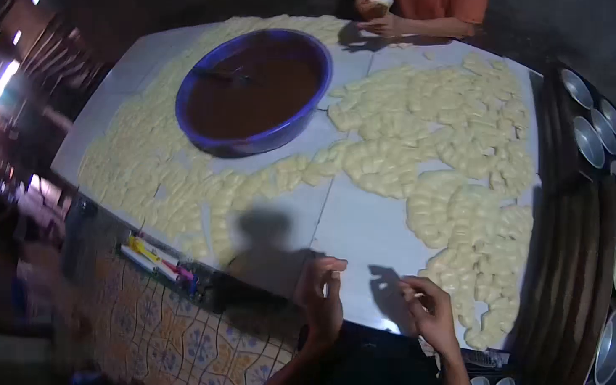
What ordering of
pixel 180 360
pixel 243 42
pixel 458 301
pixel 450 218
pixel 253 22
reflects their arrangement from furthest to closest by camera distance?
1. pixel 180 360
2. pixel 253 22
3. pixel 243 42
4. pixel 450 218
5. pixel 458 301

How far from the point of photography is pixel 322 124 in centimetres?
67.3

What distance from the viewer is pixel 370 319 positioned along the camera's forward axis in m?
0.492

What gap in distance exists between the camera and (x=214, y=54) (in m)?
0.648

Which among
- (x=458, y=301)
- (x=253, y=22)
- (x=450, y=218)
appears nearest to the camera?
(x=458, y=301)

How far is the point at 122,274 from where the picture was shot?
1.541m

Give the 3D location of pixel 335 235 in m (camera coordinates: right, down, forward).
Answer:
(0.061, 0.097, 0.574)

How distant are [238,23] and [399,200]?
3.475 ft

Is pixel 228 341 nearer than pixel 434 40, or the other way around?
pixel 434 40

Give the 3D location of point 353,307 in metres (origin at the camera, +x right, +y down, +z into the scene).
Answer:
(0.098, 0.247, 0.512)

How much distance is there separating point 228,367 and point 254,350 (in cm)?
21.0

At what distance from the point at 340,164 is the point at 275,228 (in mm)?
219

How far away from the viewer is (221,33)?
951mm

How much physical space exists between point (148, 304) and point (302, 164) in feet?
5.332

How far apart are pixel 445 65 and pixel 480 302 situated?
2.314ft

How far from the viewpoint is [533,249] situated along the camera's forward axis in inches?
18.17

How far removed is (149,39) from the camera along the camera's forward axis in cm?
110.7

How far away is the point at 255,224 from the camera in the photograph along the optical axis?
601 mm

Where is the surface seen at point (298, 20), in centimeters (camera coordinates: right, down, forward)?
(-3.8, -69.4, 87.1)

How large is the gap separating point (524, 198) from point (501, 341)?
0.370 m

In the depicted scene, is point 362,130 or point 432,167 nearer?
point 432,167

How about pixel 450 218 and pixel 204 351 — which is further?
pixel 204 351

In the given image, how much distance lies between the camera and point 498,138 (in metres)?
0.566
